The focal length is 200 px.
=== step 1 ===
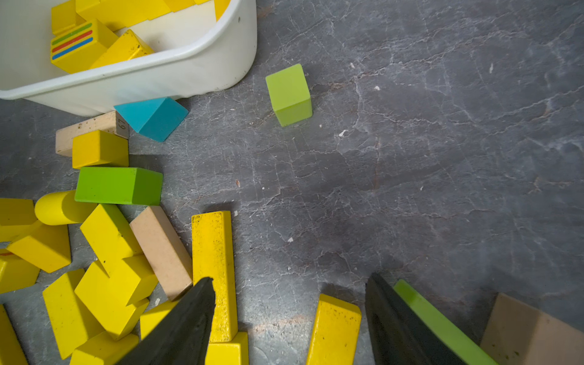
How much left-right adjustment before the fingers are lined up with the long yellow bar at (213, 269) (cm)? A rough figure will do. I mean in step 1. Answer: 6 cm to the left.
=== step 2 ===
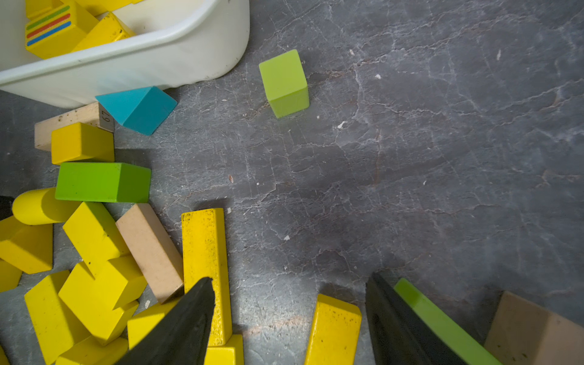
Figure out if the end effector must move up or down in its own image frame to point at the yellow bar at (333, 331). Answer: Down.
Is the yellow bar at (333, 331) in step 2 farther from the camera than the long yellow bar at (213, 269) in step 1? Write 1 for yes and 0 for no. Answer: 0
